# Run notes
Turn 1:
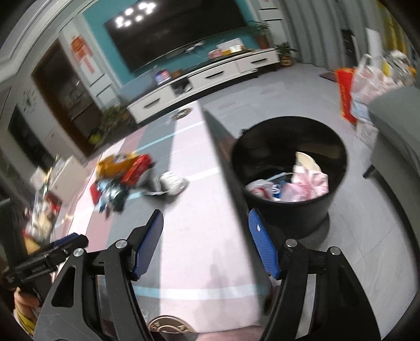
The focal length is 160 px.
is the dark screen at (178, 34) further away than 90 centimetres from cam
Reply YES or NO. YES
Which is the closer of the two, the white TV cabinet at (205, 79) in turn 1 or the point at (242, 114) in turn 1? the point at (242, 114) in turn 1
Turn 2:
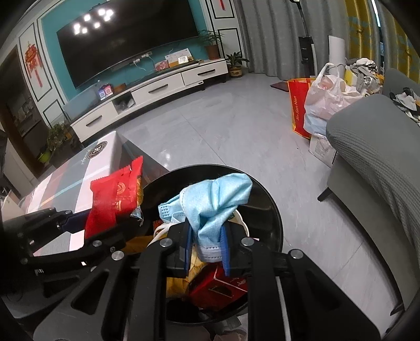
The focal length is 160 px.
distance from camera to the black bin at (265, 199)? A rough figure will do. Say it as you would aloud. twenty centimetres
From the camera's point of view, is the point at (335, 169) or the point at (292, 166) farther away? the point at (292, 166)
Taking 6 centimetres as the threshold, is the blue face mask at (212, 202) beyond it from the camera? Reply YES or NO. YES
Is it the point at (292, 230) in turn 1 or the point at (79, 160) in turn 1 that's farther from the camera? the point at (79, 160) in turn 1
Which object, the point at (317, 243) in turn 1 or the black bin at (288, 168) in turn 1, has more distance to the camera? the black bin at (288, 168) in turn 1
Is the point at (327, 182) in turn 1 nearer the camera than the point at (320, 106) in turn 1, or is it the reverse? the point at (327, 182) in turn 1
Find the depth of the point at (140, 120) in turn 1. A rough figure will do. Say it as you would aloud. one hundred ninety-one centimetres
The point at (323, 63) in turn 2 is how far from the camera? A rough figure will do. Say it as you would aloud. one hundred three centimetres
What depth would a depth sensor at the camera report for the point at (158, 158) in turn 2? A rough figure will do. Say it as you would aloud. one hundred four centimetres
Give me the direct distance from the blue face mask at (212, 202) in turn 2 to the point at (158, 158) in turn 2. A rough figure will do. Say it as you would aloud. one hundred one centimetres
